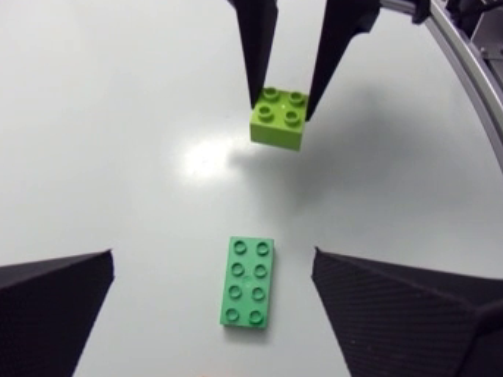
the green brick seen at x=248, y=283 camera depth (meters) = 0.22
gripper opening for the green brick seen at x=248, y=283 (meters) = 0.03
